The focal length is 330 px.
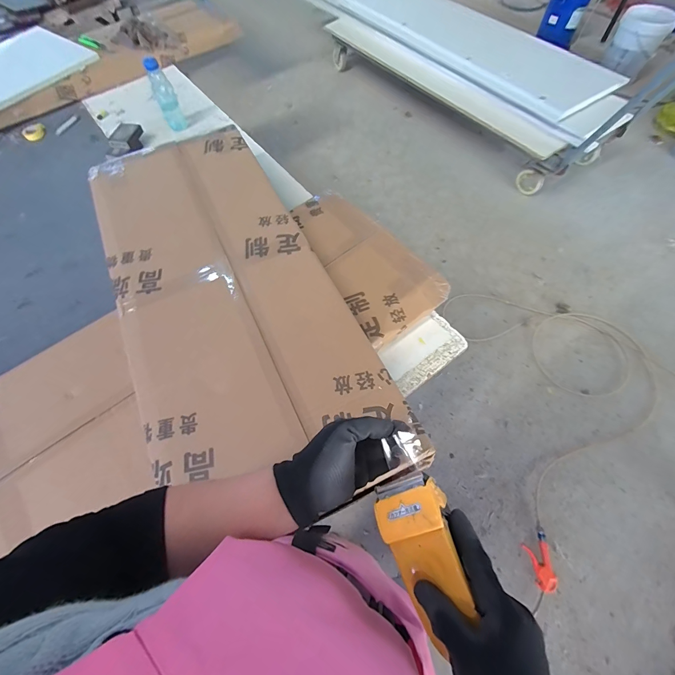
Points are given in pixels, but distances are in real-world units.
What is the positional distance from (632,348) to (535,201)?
1.03 meters

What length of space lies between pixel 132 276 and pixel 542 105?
87.02 inches

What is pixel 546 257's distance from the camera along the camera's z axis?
1.78m

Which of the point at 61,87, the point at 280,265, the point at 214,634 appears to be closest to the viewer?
the point at 214,634

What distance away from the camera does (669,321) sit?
1.56 meters

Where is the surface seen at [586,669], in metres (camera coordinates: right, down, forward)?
(0.761, 1.016, 1.002)

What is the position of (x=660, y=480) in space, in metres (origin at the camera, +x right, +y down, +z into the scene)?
(1.189, 0.527, 1.206)

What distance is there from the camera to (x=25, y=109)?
4.143 feet

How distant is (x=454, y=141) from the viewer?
2155 millimetres

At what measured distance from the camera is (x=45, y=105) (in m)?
1.29

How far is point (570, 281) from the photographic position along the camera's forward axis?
1669mm

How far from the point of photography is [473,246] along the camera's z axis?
70.58 inches

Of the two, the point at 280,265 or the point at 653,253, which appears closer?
the point at 280,265

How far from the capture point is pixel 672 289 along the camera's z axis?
1.60 metres

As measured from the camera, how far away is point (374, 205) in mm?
2036

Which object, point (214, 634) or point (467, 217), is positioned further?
point (467, 217)

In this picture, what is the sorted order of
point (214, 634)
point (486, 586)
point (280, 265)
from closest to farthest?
point (214, 634), point (486, 586), point (280, 265)

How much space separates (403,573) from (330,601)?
7.7 cm

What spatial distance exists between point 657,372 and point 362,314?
1612mm

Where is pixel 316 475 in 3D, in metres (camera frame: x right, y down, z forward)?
(-0.021, 0.135, 0.320)

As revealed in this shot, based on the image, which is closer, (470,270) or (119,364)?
(119,364)

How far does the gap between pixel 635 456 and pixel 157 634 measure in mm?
1656

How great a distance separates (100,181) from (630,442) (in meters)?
1.99
